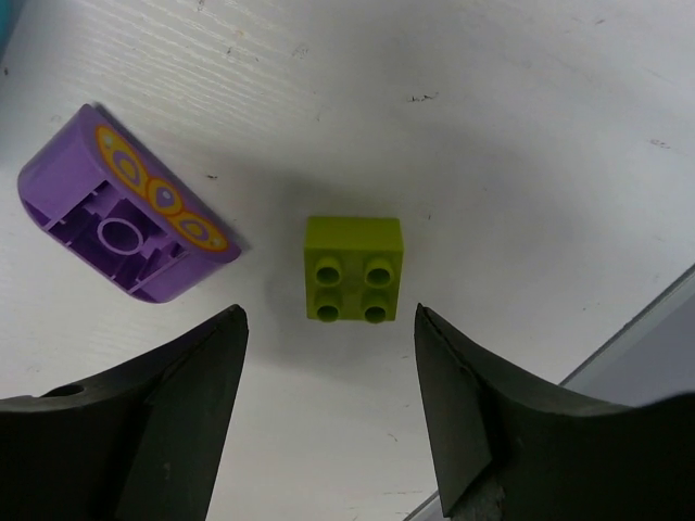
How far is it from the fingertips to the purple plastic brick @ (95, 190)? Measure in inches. From the fingertips, the distance to the purple plastic brick comes to 3.2 inches.
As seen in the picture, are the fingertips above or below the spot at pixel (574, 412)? In the picture, the fingertips are above the spot at pixel (574, 412).
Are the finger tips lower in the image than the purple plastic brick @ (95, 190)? Yes.
